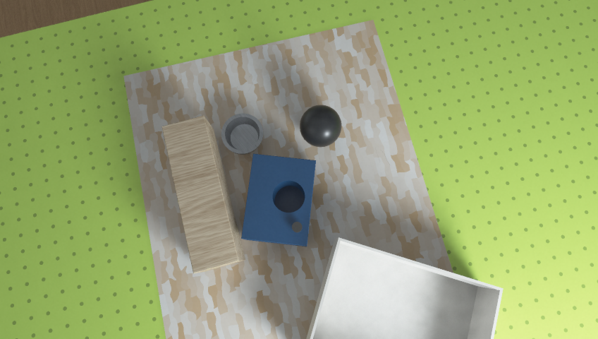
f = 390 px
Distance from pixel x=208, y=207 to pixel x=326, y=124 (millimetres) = 181 millimeters
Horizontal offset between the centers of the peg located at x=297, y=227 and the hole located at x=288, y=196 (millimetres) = 40 millimeters
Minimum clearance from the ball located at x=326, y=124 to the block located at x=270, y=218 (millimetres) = 23 millimeters
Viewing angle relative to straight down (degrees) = 12°
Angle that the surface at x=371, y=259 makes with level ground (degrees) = 0°
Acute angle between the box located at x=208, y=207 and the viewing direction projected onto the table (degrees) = 14°
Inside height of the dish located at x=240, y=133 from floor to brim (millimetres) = 19 millimeters
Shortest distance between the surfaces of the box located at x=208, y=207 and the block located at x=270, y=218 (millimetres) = 7 millimeters
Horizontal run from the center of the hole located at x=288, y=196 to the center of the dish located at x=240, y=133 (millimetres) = 110 millimeters
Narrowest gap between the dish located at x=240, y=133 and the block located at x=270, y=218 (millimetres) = 10 millimeters
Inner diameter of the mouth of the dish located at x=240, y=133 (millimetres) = 47 millimeters
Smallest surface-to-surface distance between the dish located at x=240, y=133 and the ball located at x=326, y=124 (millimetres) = 50 millimeters
